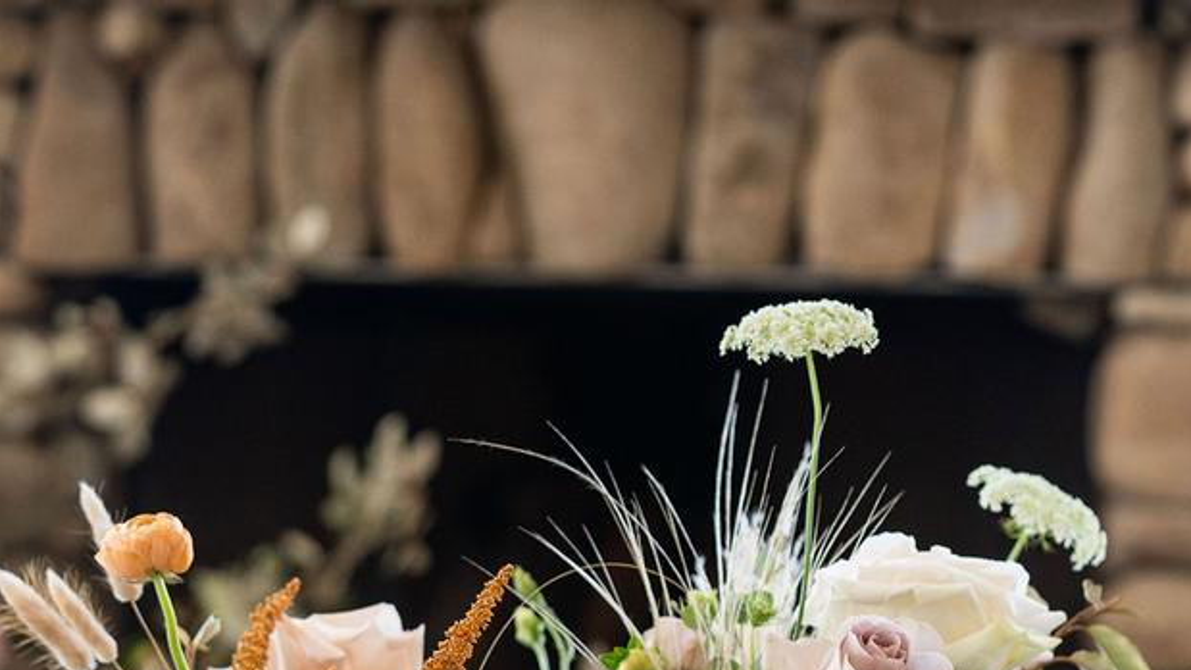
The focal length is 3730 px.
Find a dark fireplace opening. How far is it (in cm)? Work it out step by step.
Location: (612, 418)
Edge pixels: (158, 426), (1082, 418)
Size in pixels = √((1082 - 158)² + (426 - 418)²) = 924 px
True size ≈ 113.9 cm
Distance from the camera = focal length × true size / size in pixels = 3730 × 113.9 / 924 = 459.8 cm
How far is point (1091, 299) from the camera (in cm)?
449.0
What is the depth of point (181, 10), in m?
4.48
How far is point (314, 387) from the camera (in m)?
4.62
